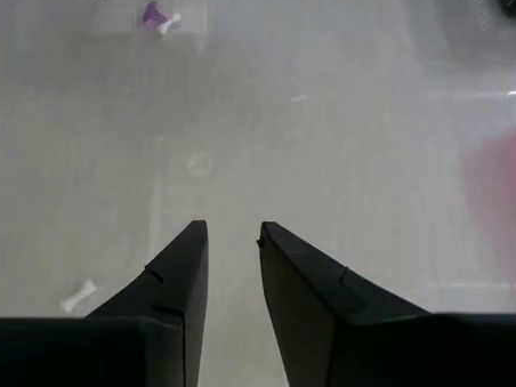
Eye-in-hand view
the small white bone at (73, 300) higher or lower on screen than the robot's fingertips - Lower.
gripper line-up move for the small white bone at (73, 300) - 99 millimeters left; 105 millimeters down.
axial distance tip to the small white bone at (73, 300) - 107 millimeters.
